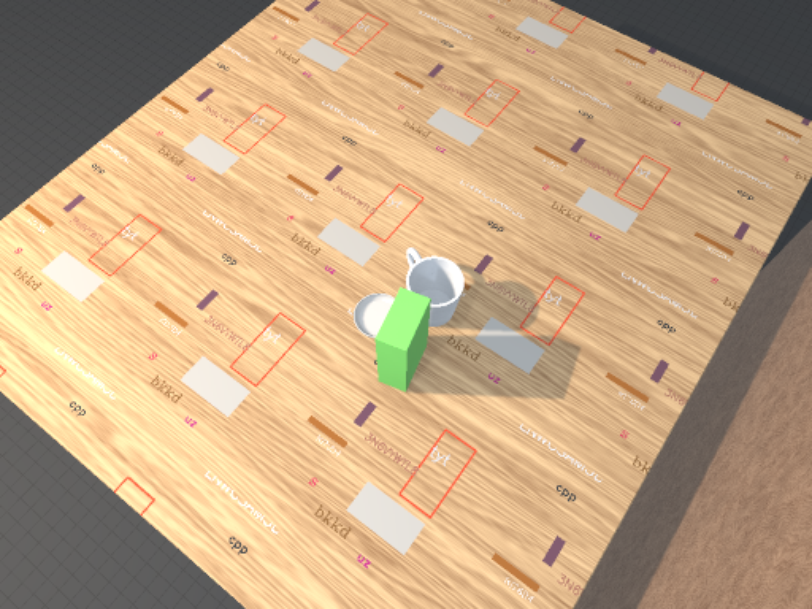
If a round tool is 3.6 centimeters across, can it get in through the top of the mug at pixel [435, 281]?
yes
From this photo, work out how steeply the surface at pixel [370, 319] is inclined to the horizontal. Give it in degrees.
0
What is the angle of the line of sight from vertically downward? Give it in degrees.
28
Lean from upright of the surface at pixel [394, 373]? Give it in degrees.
0
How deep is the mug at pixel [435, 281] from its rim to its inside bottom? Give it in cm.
7.8
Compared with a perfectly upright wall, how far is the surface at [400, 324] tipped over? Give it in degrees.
90
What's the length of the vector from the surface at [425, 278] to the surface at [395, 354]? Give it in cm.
19.0
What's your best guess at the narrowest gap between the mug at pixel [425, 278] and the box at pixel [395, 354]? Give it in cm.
2.2
